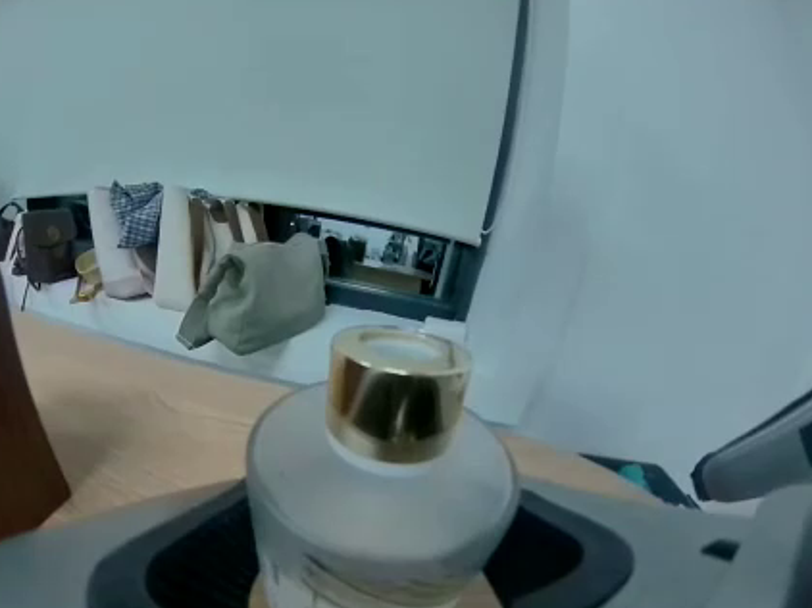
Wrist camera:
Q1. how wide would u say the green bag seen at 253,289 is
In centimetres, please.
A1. about 17.5 cm

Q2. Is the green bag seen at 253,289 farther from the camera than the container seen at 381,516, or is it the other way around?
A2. the green bag

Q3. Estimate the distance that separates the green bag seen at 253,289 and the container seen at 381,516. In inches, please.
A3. about 16.0 in

